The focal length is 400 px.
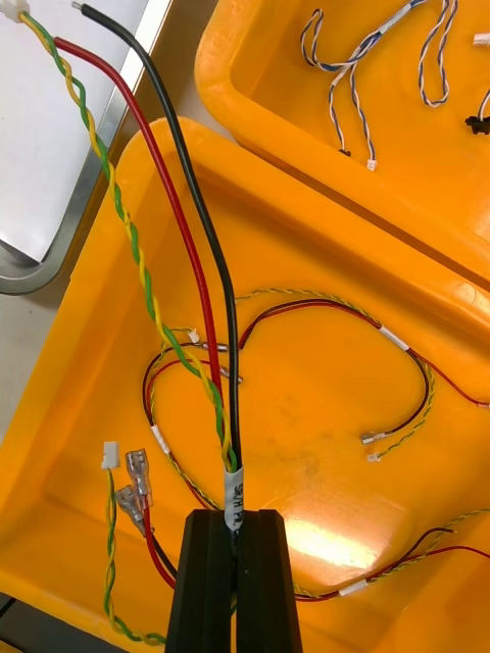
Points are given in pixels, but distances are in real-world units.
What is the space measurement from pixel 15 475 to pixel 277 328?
18.1 centimetres

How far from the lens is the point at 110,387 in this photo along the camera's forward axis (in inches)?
11.25

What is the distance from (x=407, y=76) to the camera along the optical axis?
0.222 meters

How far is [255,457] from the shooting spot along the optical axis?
0.959ft

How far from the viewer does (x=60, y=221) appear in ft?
0.831

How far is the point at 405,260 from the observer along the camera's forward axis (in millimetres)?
188

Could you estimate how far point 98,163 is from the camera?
22.7 cm

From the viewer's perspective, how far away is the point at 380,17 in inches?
8.51

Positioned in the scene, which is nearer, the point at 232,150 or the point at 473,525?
the point at 232,150

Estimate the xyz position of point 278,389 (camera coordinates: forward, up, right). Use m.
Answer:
(0.277, -0.043, 0.029)

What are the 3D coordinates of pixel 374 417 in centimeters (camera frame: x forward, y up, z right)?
(27.9, -6.4, 9.6)

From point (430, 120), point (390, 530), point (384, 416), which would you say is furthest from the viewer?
point (390, 530)

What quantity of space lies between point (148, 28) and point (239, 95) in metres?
0.071

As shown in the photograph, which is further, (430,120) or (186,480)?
(186,480)

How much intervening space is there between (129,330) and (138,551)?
0.586 ft

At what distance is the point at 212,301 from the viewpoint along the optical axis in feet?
0.865

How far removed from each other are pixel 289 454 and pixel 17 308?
0.216 meters

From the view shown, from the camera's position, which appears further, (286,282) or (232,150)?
(286,282)

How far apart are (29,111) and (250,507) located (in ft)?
1.000

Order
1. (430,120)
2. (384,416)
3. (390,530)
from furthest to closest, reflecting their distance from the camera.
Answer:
(390,530)
(384,416)
(430,120)

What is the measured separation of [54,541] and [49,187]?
24.5 centimetres

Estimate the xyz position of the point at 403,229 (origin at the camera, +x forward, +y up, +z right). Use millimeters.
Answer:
(185, 45, 77)

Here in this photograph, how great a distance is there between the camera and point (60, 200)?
25.1 centimetres
